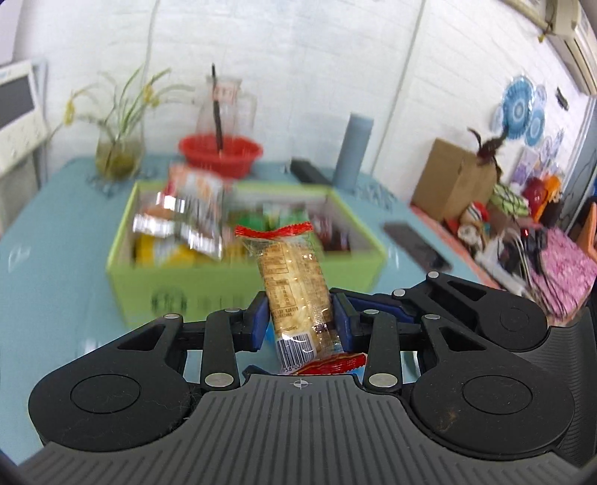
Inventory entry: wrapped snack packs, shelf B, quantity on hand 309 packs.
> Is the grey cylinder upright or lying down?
Standing upright
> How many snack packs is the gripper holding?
Just one
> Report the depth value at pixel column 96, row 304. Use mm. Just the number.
244
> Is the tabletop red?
No, the tabletop is light blue.
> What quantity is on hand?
The quantity on hand is 309 packs.
